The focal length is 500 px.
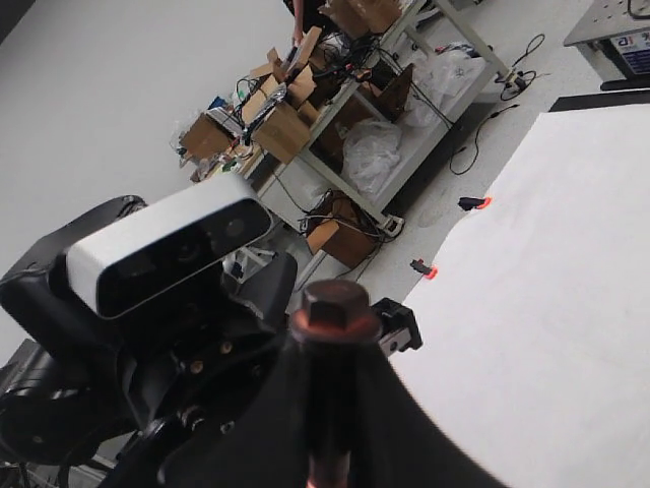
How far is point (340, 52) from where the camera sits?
218.7cm

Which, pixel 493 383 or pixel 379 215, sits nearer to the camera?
pixel 493 383

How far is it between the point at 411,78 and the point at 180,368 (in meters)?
2.364

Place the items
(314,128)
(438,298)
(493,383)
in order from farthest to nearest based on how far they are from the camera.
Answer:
(314,128)
(438,298)
(493,383)

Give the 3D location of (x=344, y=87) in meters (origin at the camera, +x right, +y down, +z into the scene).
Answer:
(0.055, -0.557, 2.066)

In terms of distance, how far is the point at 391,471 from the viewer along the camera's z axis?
0.232 ft

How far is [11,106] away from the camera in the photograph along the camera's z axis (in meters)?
3.234

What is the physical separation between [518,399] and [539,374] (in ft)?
0.100

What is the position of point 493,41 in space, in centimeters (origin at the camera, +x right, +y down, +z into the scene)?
(87.0, -97.8, 271.0)

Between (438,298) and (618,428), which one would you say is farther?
(438,298)

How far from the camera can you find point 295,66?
2129 mm

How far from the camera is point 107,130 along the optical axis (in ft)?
10.949

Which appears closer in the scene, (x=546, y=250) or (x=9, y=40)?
(x=546, y=250)

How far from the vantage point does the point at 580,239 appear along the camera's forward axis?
53.3 centimetres

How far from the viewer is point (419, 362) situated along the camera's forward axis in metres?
0.612

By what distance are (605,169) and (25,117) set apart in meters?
3.580

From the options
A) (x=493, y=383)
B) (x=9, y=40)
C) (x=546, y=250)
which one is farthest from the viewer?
(x=9, y=40)

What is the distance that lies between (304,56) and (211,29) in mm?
1526

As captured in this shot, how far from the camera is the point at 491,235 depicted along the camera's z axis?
657mm

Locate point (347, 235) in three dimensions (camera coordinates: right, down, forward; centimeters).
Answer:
(7.6, 5.8, 230.2)

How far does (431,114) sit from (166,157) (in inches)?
76.81

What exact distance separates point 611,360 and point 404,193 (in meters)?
2.059

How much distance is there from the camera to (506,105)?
219.0 centimetres
